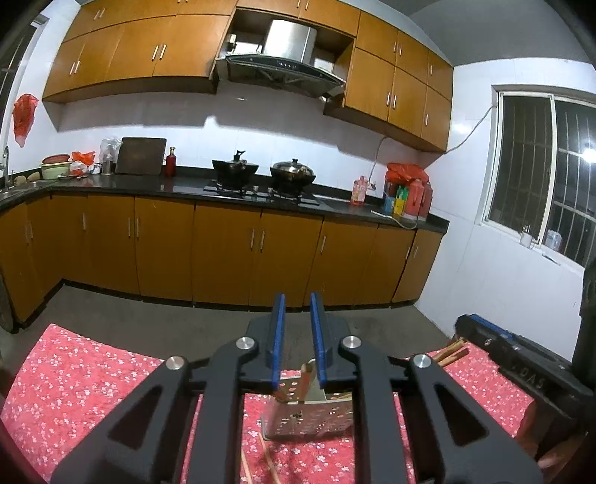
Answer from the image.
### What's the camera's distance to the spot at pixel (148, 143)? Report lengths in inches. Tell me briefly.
Approximately 52.8 inches.

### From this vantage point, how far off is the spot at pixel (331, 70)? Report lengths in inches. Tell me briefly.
That's 59.7 inches.

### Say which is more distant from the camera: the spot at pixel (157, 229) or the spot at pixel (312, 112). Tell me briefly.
That would be the spot at pixel (312, 112).

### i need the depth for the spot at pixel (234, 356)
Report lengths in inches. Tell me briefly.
Estimated at 2.8 inches.

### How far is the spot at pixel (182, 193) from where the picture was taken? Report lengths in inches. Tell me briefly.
Estimated at 43.2 inches.

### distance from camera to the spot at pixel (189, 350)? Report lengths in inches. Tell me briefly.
Somewhere near 39.7 inches.

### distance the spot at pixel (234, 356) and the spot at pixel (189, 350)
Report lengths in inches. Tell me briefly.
Estimated: 47.4 inches.

